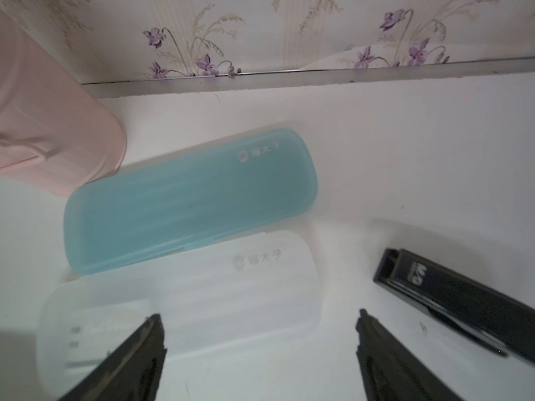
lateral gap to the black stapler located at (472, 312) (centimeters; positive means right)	13.7
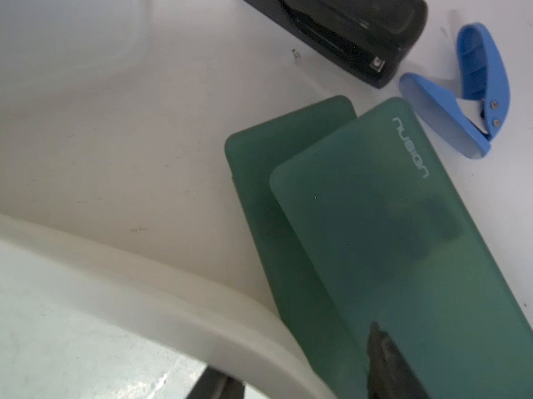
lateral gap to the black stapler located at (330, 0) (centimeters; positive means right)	1.4
